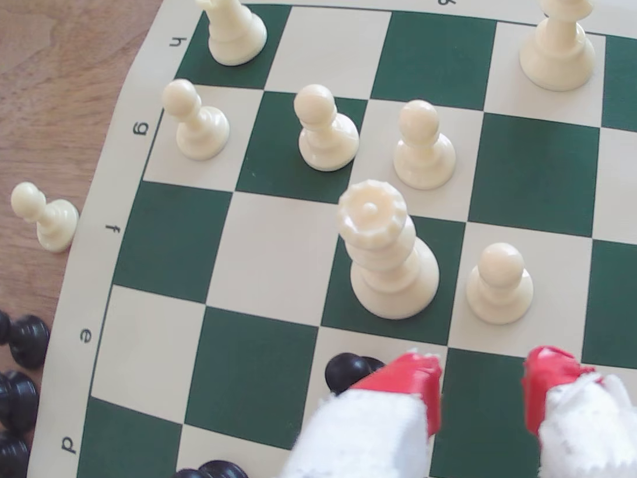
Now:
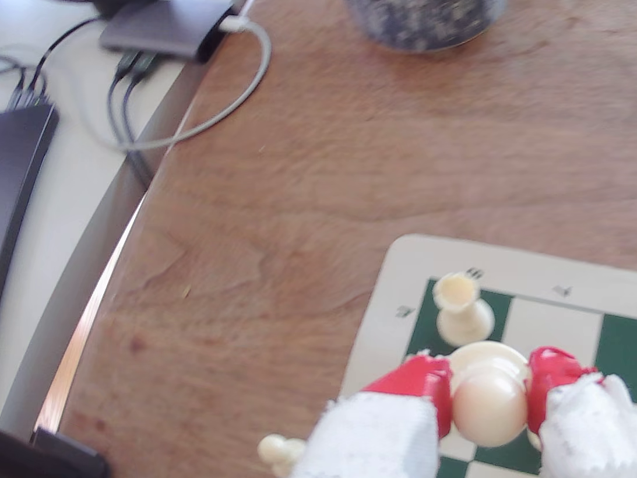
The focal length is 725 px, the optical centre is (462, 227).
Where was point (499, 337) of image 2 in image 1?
[275, 47]
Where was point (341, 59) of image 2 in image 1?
out of view
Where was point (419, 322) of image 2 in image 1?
[191, 48]
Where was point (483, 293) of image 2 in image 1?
[260, 8]
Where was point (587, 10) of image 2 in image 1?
out of view
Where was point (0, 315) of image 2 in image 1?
out of view
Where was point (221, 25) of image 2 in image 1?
out of view
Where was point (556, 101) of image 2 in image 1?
out of view
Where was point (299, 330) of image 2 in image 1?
[79, 81]
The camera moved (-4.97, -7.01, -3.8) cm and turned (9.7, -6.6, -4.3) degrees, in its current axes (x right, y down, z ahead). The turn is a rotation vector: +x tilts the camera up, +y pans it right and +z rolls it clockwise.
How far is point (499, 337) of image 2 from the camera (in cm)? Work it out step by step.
Same point in image 1: (275, 47)
Lens distortion: too large to triangulate
Estimated depth ≈ 29.3 cm
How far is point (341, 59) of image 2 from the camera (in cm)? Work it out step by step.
Same point in image 1: out of view, so can't triangulate
Estimated depth ≈ 38.6 cm
